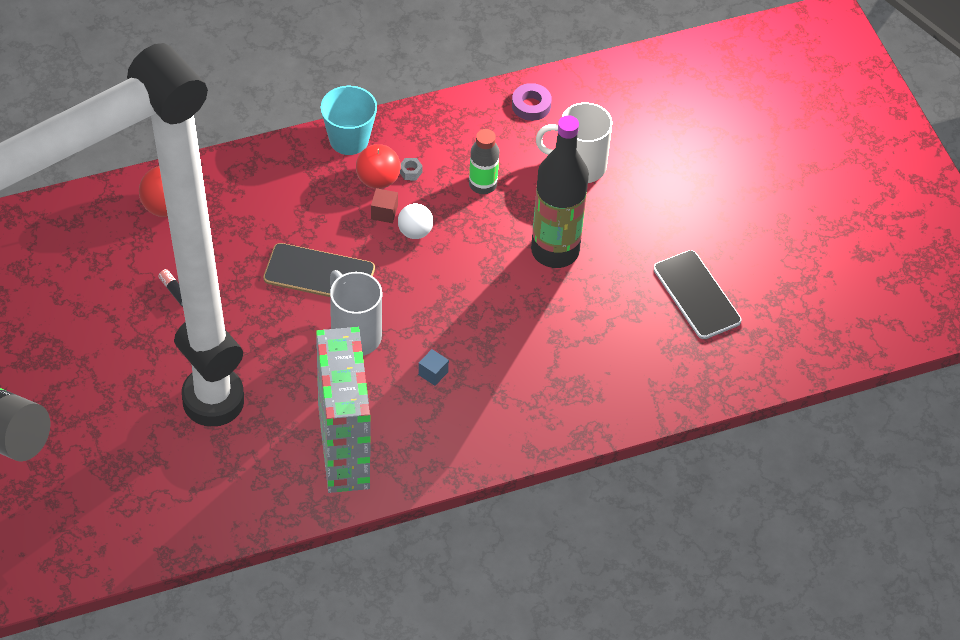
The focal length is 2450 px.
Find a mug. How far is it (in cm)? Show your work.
Pixel: (357, 306)
Endpoints: (331, 313), (381, 313)
Span in the image = 381 − 331 = 50 px
Physical span ≈ 7.3 cm
Depth = focal length × physical span / span in the image = 2450 × 7.3 / 50 = 357.7 cm
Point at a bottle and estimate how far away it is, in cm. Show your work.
Pixel: (560, 200)
Endpoints: (536, 188), (586, 194)
Span in the image = √((586 − 536)² + (194 − 188)²) = 50 px
Physical span ≈ 7.5 cm
Depth = focal length × physical span / span in the image = 2450 × 7.5 / 50 = 367.5 cm
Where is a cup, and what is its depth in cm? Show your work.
Pixel: (349, 118)
Endpoints: (349, 86), (349, 154)
Span in the image = 154 − 86 = 68 px
Physical span ≈ 10.8 cm
Depth = focal length × physical span / span in the image = 2450 × 10.8 / 68 = 389.1 cm
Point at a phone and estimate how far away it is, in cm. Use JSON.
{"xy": [697, 294], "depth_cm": 375.9}
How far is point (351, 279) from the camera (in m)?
3.64
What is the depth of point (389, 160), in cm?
382.3
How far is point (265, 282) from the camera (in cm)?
374.8
